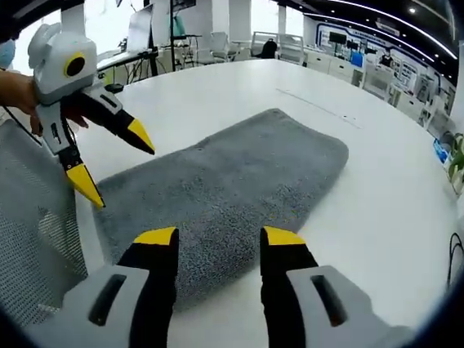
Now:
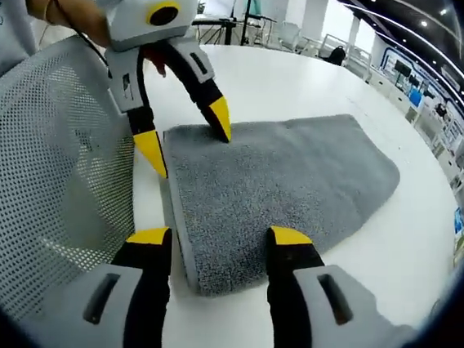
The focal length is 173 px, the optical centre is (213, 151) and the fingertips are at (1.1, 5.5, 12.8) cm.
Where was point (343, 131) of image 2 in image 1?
[267, 129]
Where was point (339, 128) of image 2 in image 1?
[262, 127]
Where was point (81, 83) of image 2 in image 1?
[21, 162]
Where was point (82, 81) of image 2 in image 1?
[21, 159]
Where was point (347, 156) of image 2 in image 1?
[276, 152]
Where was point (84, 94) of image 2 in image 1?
[27, 171]
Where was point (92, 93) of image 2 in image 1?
[32, 169]
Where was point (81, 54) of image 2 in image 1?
[15, 135]
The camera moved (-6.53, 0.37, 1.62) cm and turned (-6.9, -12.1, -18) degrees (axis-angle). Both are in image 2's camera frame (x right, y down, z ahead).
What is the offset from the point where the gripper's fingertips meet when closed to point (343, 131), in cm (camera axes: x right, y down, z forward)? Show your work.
Match in image 1: (267, 129)
Lens distortion: too large to triangulate
Estimated depth ~ 23.5 cm
Right of the camera ~ 22.3 cm
Down from the camera ~ -3.4 cm
Offset = (right, down, depth) - fingertips = (22.3, -3.4, 23.5) - (1.1, 5.5, 12.8) = (21.2, -8.9, 10.7) cm
Would closing now pinch that exact spot? no
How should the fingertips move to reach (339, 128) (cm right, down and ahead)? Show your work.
Match in image 1: (262, 127)
Lens distortion: too large to triangulate
Estimated depth ~ 24.0 cm
Right of the camera ~ 21.7 cm
Down from the camera ~ -4.0 cm
Offset = (right, down, depth) - fingertips = (21.7, -4.0, 24.0) - (1.1, 5.5, 12.8) = (20.6, -9.5, 11.2) cm
Would closing now pinch that exact spot? no
